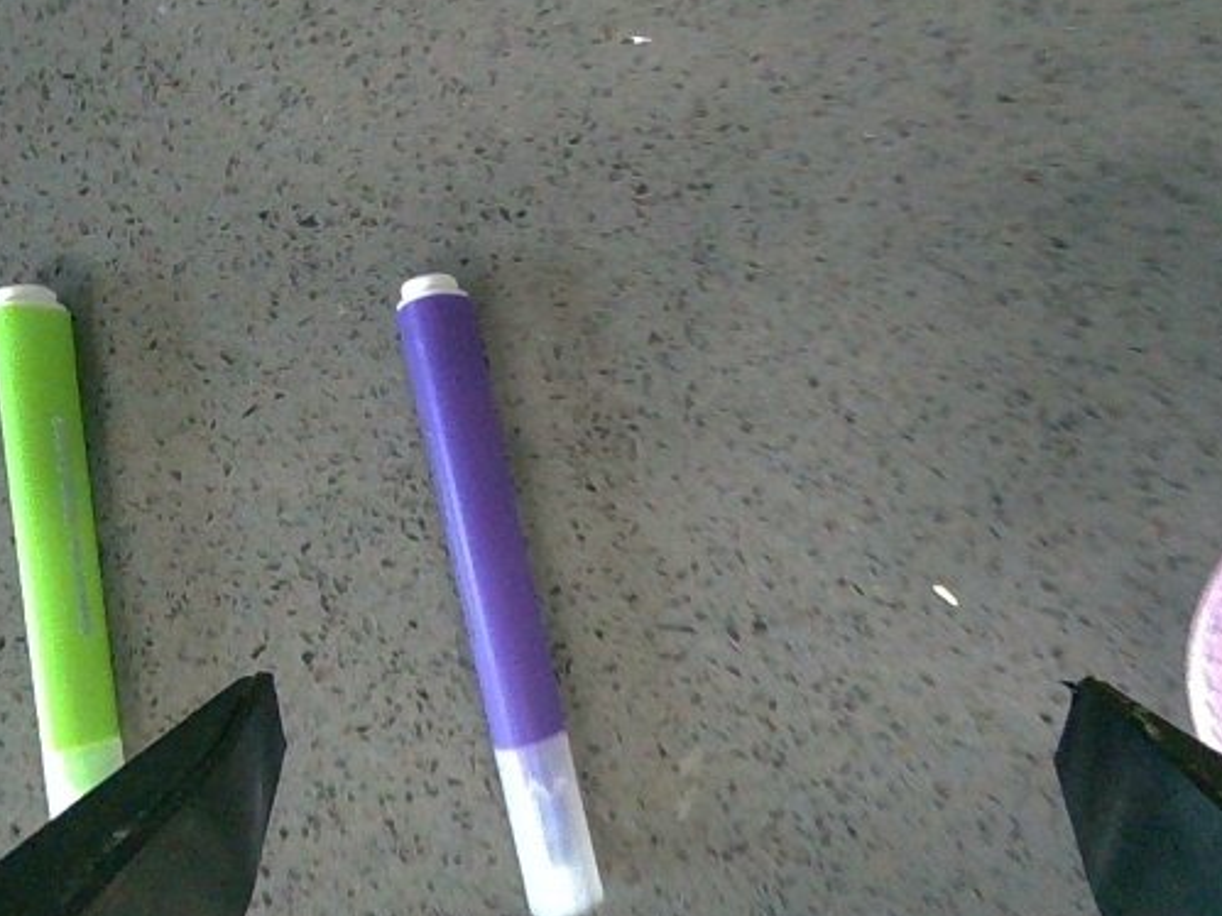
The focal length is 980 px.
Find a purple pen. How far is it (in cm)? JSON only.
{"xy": [439, 331], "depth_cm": 19.4}
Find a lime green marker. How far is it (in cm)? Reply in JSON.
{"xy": [30, 326], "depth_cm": 19.8}
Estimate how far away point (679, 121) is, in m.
0.207
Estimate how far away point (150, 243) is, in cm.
21.0
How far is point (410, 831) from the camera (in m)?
0.200
